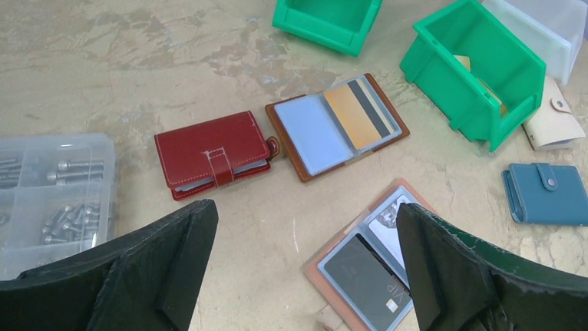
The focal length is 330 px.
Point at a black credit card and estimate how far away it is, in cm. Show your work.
Pixel: (355, 267)
Endpoints: (339, 250), (398, 316)
Apparent span = √((398 - 339)² + (316 - 250)²) = 89 px
Physical span ≈ 8.7 cm
Distance from the camera = focal length · physical span / apparent span = 330 · 8.7 / 89 = 32.3 cm
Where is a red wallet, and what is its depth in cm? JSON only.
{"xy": [216, 152], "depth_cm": 33.3}
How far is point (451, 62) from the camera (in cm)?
38.7
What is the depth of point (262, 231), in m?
0.345
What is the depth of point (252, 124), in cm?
35.9
